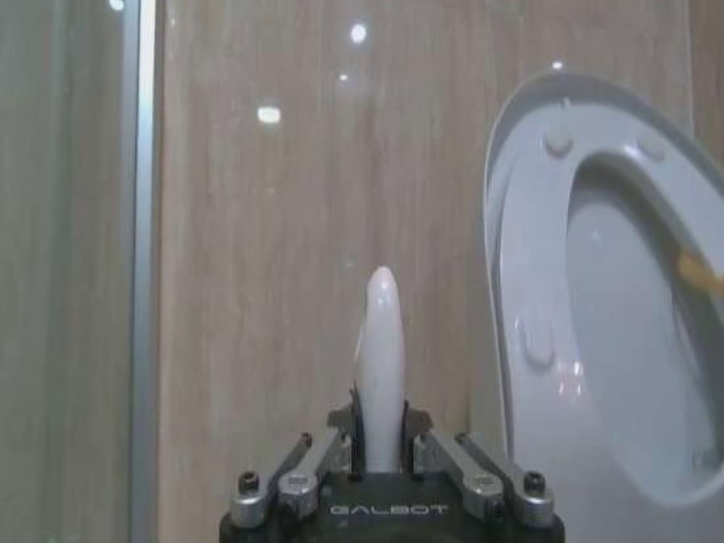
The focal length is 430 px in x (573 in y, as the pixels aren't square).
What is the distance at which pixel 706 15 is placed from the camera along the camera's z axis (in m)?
0.933

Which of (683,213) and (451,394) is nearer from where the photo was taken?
(683,213)

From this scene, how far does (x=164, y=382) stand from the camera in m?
0.683

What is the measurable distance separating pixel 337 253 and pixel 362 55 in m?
0.297

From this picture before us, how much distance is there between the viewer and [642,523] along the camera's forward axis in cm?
41.2

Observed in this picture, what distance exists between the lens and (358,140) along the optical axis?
0.805 m

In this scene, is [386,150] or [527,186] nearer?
[527,186]

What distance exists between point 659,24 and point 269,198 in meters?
0.920

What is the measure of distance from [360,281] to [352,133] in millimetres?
211

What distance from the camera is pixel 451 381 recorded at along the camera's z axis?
2.576 ft

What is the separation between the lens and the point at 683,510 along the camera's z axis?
419 mm

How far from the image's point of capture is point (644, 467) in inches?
18.30

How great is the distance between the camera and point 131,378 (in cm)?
62.3

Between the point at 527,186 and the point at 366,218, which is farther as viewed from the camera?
the point at 366,218

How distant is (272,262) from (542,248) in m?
0.453

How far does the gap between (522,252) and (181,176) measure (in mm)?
558

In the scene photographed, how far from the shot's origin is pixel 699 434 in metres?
0.487

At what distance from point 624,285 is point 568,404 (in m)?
0.187

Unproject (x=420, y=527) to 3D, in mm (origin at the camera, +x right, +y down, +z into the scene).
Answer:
(16, 52, 113)

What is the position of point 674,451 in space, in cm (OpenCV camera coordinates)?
(36.2, 15.6, 48.3)

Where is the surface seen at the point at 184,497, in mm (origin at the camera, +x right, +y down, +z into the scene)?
(-286, 272, 673)
